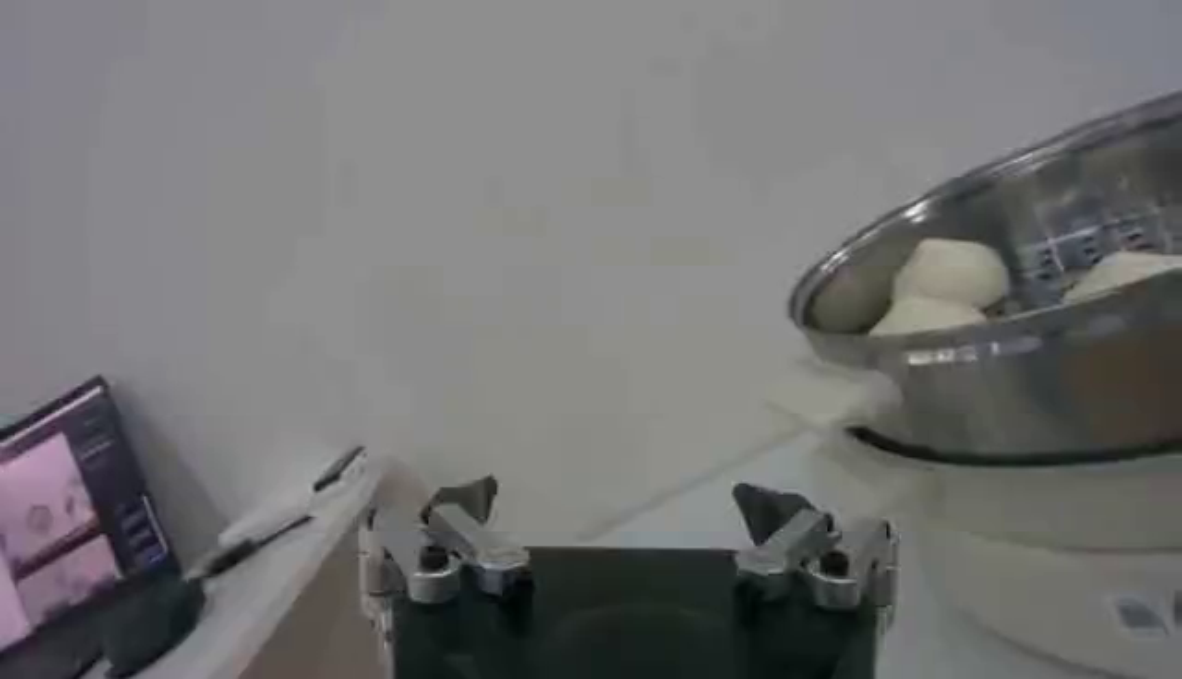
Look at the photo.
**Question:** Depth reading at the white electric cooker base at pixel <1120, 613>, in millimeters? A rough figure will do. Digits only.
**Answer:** 291

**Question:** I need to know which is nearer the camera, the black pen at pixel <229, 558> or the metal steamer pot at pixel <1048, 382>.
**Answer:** metal steamer pot

